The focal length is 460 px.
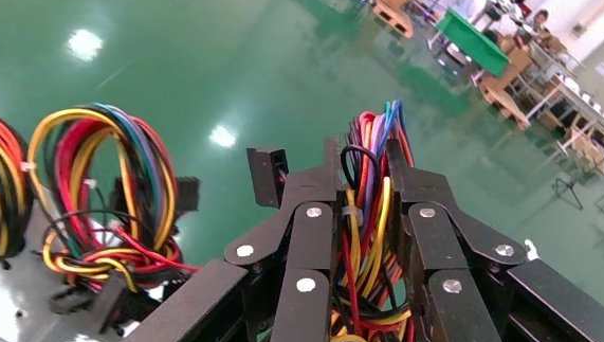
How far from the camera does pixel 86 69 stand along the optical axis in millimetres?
1767

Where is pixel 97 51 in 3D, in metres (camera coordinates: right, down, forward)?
(-0.810, -0.479, 1.868)

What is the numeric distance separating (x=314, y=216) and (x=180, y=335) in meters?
0.043

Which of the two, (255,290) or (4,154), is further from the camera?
(4,154)

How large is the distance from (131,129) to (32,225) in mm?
79

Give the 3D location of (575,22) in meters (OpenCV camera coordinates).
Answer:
(3.930, -2.121, 6.224)

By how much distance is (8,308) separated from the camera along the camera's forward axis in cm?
25.4

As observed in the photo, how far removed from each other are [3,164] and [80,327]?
0.099 m

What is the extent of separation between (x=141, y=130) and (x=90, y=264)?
7.9cm

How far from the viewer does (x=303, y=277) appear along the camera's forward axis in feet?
0.305

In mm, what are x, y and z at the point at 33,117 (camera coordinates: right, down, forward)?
(-845, -173, 1502)

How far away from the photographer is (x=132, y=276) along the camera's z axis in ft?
0.879

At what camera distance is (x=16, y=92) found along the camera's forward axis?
1527 mm

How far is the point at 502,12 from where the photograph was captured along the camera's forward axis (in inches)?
217.44

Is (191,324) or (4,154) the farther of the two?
(4,154)

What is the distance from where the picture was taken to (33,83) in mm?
1588

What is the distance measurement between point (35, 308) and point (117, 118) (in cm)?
11.2

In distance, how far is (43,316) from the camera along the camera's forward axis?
260 mm

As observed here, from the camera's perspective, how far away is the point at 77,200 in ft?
0.916

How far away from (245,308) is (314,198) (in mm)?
36
